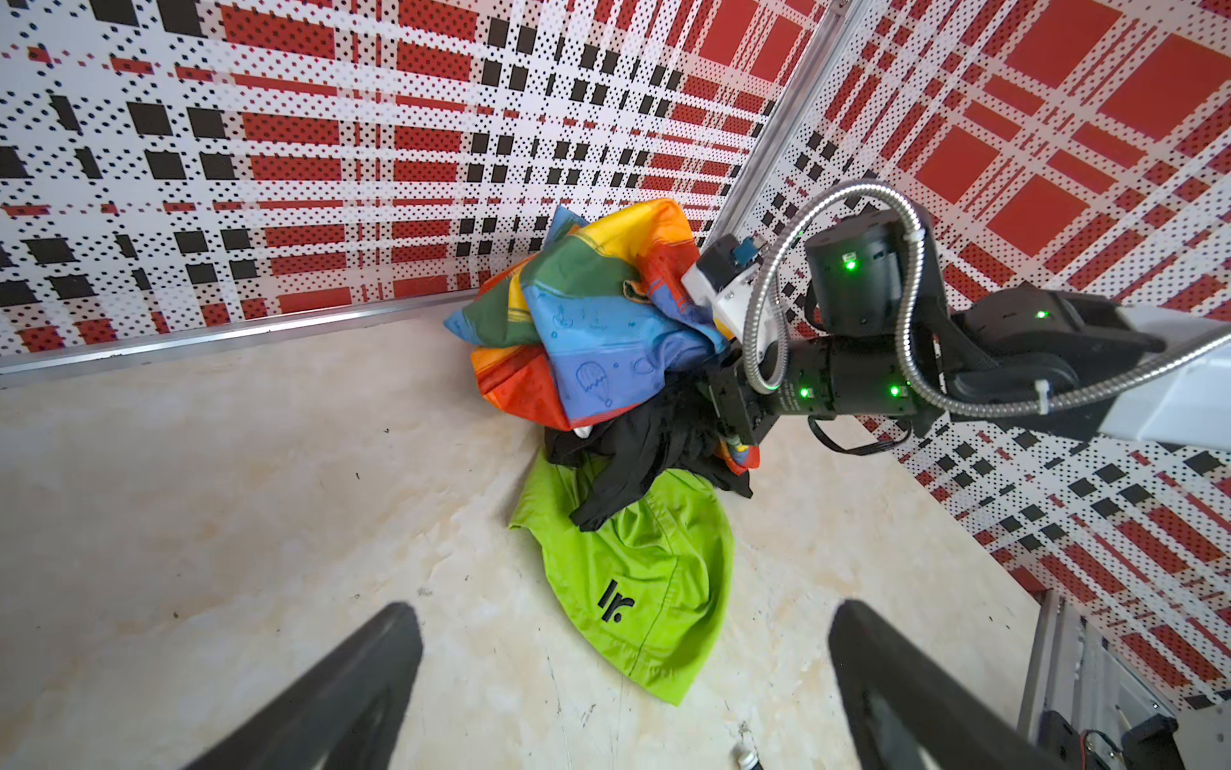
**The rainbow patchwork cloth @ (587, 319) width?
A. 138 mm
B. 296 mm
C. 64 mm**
A

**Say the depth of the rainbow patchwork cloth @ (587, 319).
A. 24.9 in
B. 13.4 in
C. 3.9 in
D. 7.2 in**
B

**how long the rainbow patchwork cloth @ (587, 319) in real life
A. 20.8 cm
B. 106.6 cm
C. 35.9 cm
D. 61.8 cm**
A

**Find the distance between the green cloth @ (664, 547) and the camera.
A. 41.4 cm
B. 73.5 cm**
A

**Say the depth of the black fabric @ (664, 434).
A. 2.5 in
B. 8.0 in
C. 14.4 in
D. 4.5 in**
C

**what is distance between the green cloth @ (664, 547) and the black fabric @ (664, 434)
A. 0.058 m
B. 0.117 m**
B

